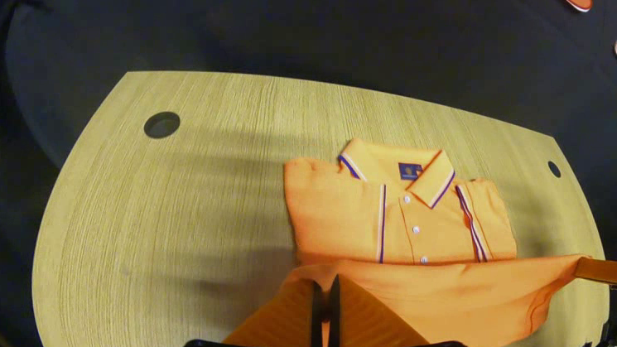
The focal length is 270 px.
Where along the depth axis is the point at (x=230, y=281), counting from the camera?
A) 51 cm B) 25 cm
B) 25 cm
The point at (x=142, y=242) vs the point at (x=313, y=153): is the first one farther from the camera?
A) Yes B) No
B) No
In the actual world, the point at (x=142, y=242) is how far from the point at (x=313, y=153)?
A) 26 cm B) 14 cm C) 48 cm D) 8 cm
A) 26 cm
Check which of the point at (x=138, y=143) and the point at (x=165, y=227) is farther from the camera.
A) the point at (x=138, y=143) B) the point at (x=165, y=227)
A) the point at (x=138, y=143)
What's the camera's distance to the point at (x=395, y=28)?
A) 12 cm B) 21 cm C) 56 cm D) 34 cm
D) 34 cm
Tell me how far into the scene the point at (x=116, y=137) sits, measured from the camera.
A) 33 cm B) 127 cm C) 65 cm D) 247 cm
A) 33 cm
